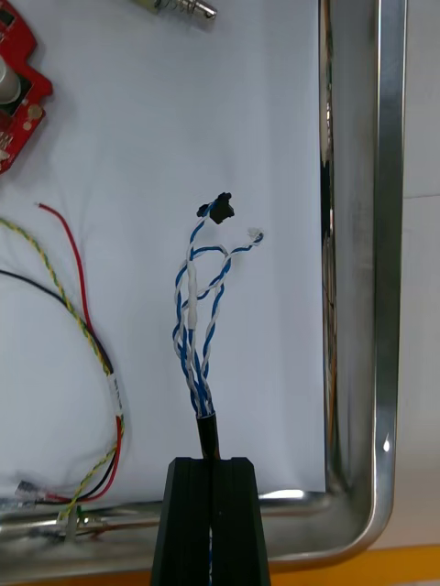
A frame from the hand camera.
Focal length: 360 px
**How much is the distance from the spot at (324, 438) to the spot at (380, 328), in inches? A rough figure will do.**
3 in

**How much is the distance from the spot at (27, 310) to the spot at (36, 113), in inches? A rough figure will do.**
4 in

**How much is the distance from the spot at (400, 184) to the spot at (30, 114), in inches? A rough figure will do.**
6 in

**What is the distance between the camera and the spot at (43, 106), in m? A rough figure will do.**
0.16 m

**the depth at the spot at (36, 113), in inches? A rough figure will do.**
6 in

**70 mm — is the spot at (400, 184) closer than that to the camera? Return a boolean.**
false

